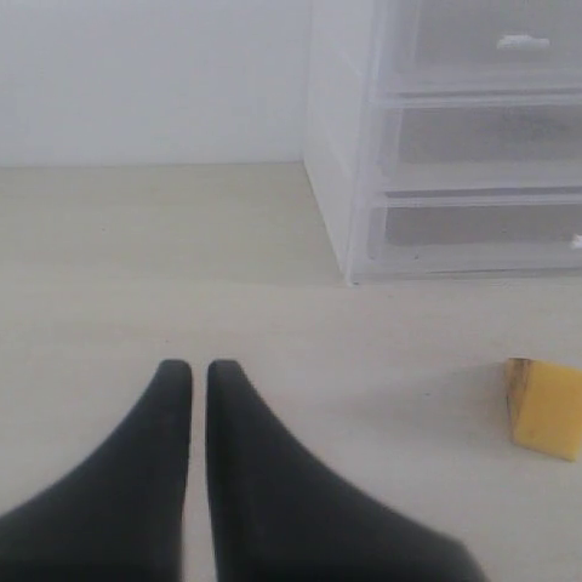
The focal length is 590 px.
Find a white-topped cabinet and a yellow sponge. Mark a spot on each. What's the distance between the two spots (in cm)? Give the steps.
White-topped cabinet: pixel (342, 182), depth ≈ 48.2 cm
Yellow sponge: pixel (551, 409), depth ≈ 32.6 cm
Difference across the image ≈ 16.3 cm
Depth difference = 48.2 − 32.6 = 15.6 cm
Distance = √(difference across the image² + depth difference²) = √(16.3² + 15.6²) = 22.6 cm
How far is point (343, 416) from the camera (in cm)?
36.1
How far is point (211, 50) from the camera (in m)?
0.622
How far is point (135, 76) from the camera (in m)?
0.638
